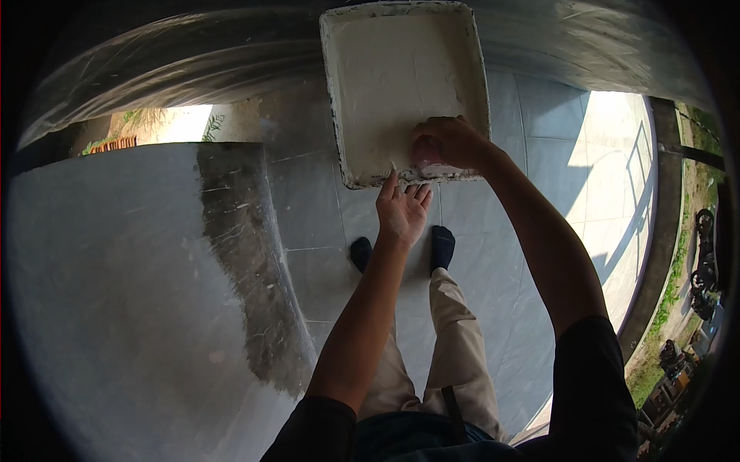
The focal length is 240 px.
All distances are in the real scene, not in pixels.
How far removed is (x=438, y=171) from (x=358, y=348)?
31.6 cm

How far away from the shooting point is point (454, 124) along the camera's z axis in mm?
287

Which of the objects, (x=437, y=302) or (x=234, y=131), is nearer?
(x=437, y=302)

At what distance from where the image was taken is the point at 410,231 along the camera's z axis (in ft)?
1.20

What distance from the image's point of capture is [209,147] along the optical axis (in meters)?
0.56

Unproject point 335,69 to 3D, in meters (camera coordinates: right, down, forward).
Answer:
(-0.062, -0.304, 0.349)

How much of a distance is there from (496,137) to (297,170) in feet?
2.63

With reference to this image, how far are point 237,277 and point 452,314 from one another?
697 millimetres

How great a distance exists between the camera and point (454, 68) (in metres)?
0.33

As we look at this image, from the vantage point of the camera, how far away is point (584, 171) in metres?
0.73

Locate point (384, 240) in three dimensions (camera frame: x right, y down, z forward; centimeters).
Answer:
(2.2, 0.5, 35.0)

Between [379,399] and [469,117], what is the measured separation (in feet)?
1.96

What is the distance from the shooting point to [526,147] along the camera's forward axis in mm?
759

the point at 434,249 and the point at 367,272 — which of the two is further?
the point at 434,249

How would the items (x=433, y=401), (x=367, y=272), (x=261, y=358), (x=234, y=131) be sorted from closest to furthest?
(x=367, y=272) → (x=433, y=401) → (x=261, y=358) → (x=234, y=131)

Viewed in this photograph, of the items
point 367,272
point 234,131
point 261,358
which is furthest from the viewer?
point 234,131

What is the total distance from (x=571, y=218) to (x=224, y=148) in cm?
146.4

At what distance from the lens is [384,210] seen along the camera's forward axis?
1.142 ft

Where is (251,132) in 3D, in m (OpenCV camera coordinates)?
(-0.539, -0.475, 0.903)

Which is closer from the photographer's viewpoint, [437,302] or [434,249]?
[437,302]

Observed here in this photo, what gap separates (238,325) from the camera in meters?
0.65

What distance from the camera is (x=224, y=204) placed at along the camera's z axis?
65.2cm

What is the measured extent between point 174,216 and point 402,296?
934 millimetres
